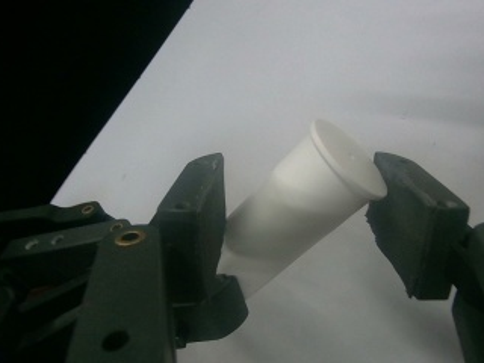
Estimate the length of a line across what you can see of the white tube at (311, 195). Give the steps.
Physical size ≈ 5.6 cm
Endpoints: (232, 275), (361, 146)
Size in the image = √((361 - 232)² + (275 - 146)²) = 182 px
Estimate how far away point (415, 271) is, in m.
0.08
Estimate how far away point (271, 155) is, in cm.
21.0
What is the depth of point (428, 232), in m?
0.07
